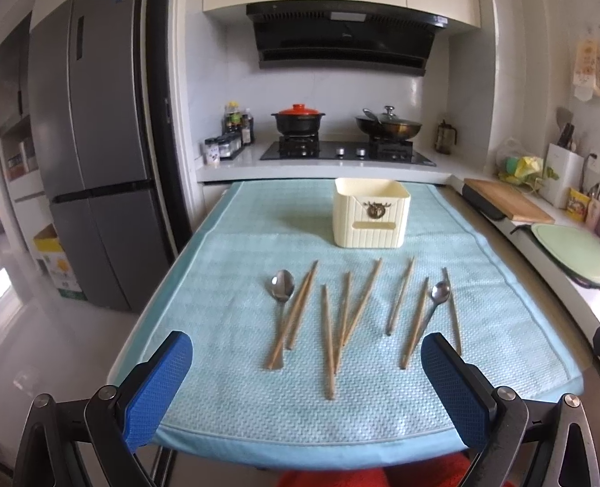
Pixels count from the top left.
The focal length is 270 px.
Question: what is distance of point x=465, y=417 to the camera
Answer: approximately 6.5 centimeters

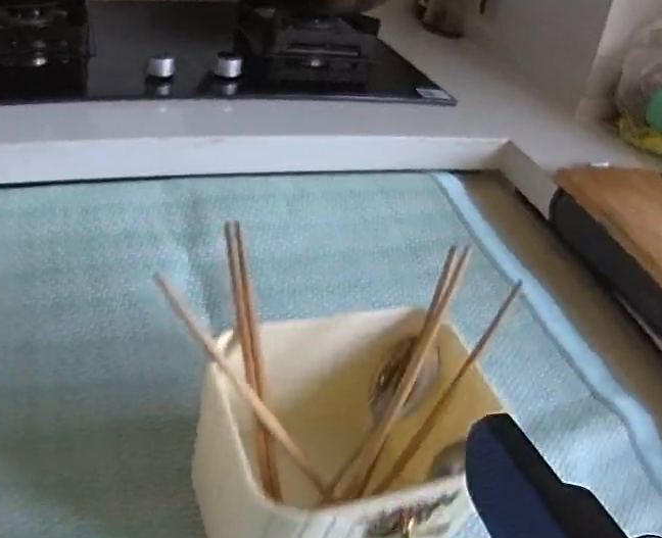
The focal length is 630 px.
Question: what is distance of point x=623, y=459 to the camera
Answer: approximately 51.3 centimeters

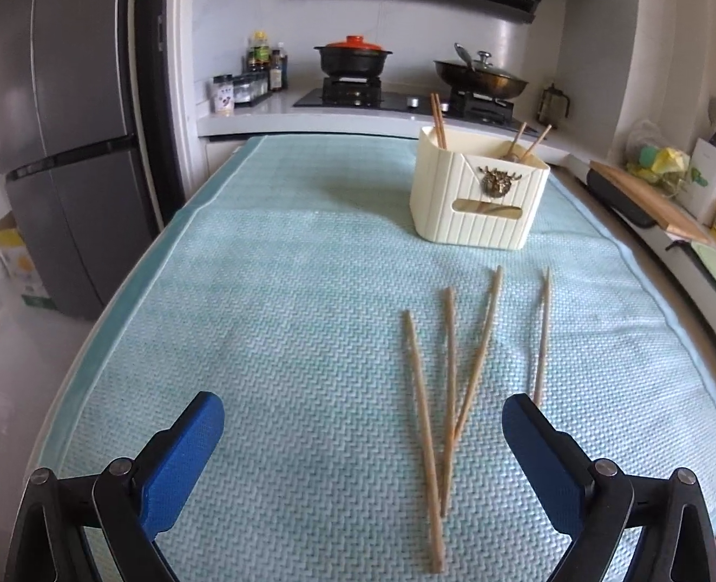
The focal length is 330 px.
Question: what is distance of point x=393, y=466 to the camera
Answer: approximately 20.7 centimeters

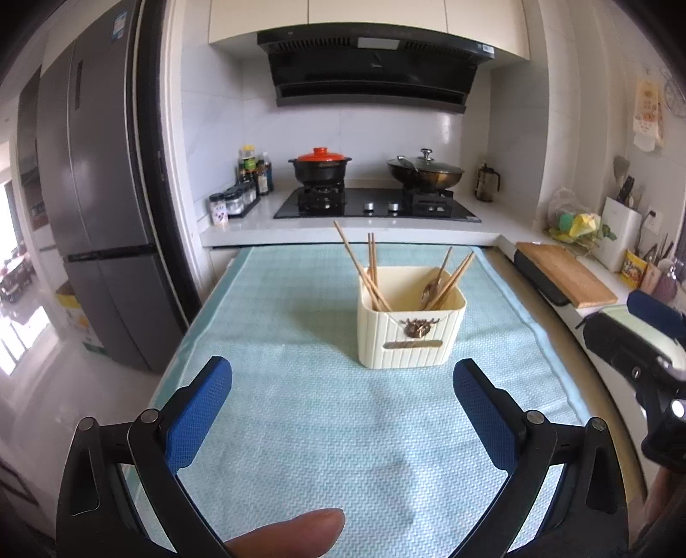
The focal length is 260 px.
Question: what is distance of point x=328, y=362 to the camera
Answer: approximately 44.4 centimeters

